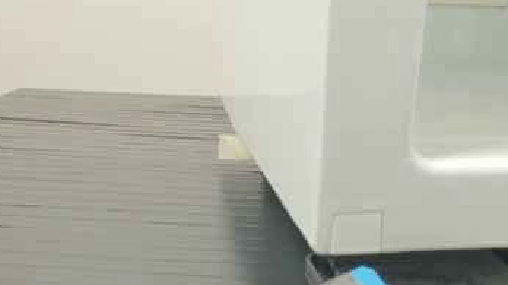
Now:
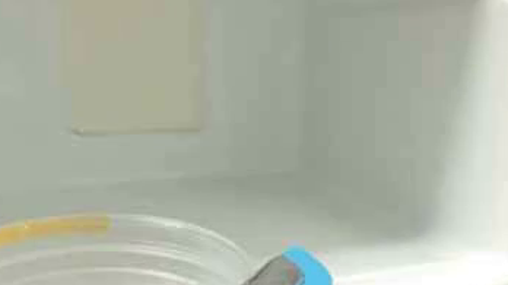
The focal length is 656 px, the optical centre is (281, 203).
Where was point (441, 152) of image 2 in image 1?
out of view
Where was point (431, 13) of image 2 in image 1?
out of view
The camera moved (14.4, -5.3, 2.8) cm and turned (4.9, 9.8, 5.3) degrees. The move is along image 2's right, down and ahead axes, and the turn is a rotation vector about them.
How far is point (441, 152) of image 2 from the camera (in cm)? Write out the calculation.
Match in image 1: out of view, so can't triangulate
Depth by eye: about 35.0 cm
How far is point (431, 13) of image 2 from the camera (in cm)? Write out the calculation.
Match in image 1: out of view, so can't triangulate
Depth by eye: about 34.9 cm
